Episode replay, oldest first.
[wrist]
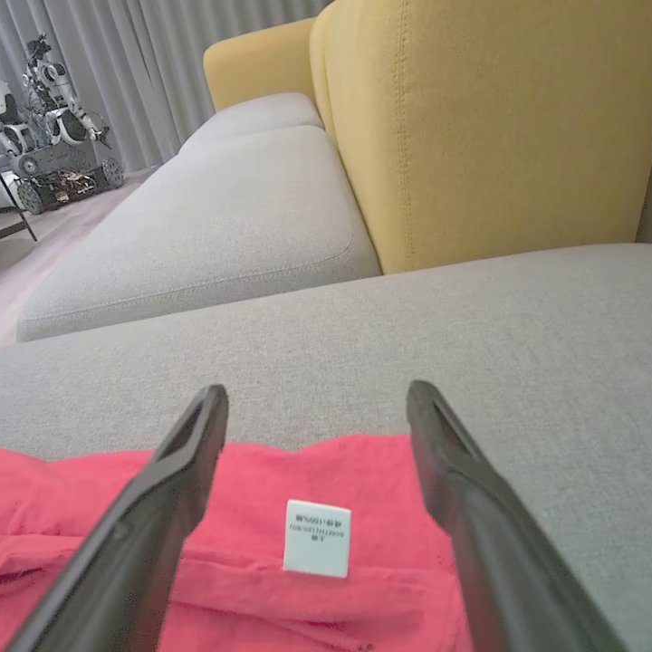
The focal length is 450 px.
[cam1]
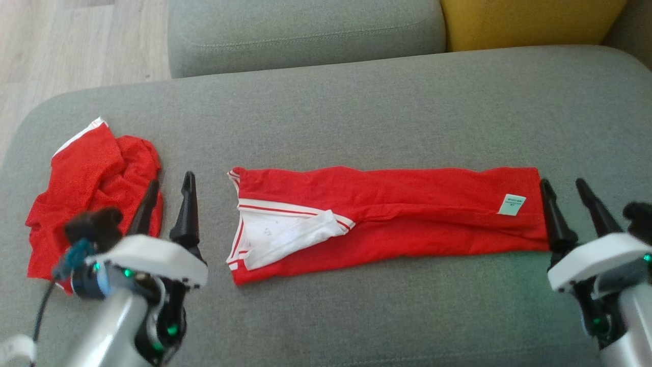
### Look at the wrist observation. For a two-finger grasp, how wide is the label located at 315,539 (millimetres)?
26 millimetres

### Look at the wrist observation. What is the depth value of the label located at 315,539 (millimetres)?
178 millimetres

